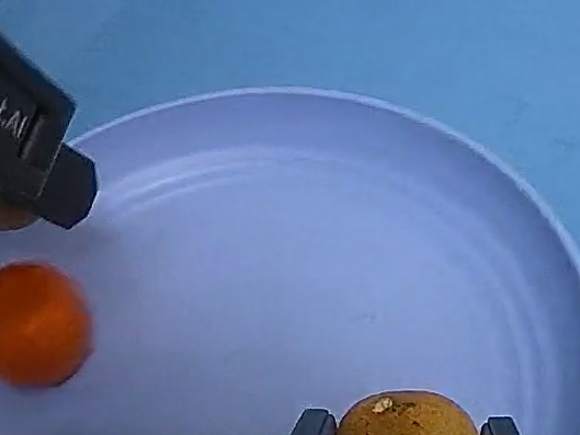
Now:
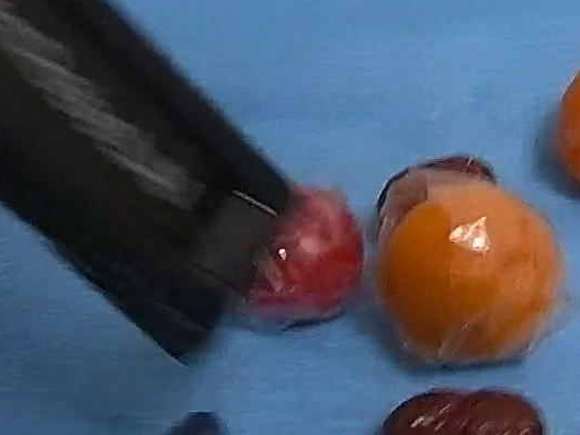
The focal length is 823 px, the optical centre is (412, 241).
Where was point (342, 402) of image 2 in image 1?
out of view
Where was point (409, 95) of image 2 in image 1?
out of view
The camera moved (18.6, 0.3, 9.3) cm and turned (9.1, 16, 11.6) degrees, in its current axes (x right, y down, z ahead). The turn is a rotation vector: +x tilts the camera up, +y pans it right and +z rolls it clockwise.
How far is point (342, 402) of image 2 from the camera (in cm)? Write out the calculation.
Same point in image 1: out of view, so can't triangulate
Estimated depth ≈ 17.0 cm
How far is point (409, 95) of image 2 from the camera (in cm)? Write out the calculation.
Same point in image 1: out of view, so can't triangulate
Estimated depth ≈ 25.5 cm
